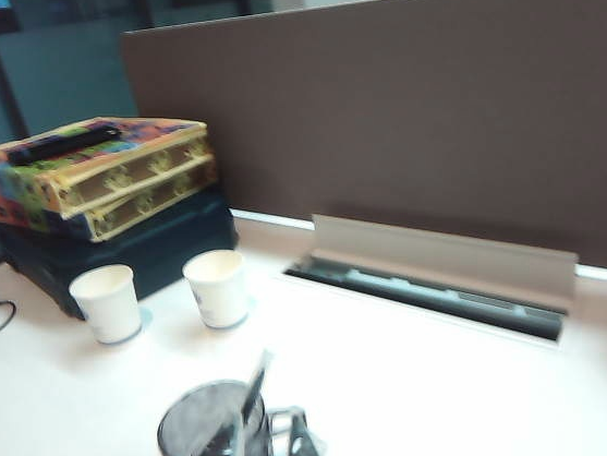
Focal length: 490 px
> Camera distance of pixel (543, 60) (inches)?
20.6 inches.
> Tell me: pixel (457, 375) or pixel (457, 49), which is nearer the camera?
The nearer one is pixel (457, 375).
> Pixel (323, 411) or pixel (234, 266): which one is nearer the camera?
Pixel (323, 411).
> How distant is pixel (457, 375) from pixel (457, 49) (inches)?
14.2 inches or so.
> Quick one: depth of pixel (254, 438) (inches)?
About 13.2 inches.
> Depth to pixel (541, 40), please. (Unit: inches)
Its depth is about 20.4 inches.
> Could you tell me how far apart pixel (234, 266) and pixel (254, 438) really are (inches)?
That's roughly 11.7 inches.
